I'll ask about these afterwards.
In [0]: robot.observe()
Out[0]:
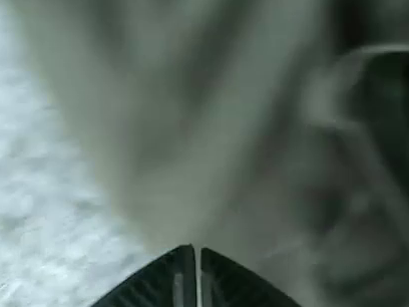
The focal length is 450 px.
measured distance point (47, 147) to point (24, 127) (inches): 0.4
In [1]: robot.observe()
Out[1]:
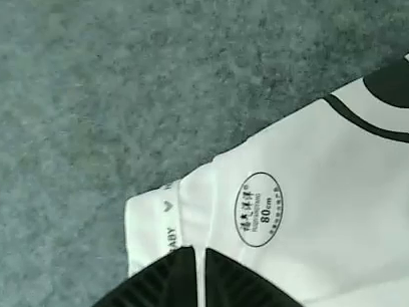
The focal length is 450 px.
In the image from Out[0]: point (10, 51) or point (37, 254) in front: point (10, 51)
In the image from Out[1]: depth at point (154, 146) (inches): 8.6
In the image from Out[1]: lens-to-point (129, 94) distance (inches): 8.7
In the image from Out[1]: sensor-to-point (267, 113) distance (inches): 8.3
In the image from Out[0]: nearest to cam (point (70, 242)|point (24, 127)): point (24, 127)
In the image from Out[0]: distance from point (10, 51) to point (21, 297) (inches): 4.2
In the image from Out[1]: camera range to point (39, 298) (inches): 8.4
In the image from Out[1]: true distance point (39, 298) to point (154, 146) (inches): 3.5
